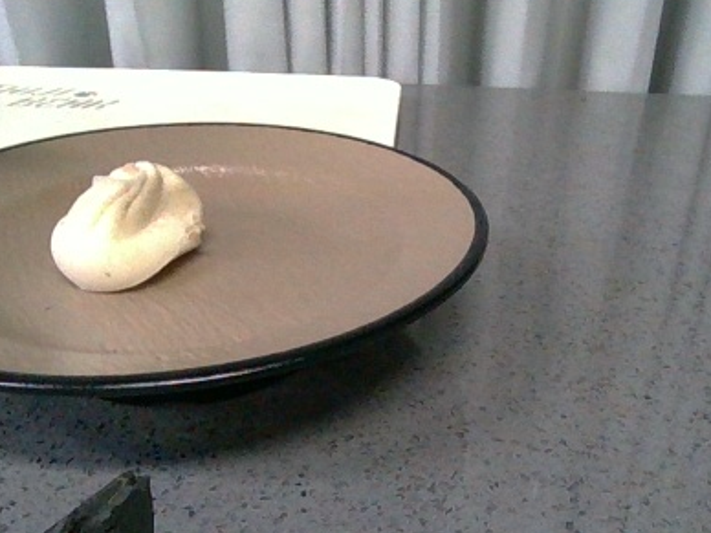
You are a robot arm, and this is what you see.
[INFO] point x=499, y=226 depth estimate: 0.388 metres.
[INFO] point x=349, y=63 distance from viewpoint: 0.706 metres.
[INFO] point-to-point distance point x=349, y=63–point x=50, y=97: 0.266 metres.
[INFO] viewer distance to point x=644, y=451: 0.220 metres.
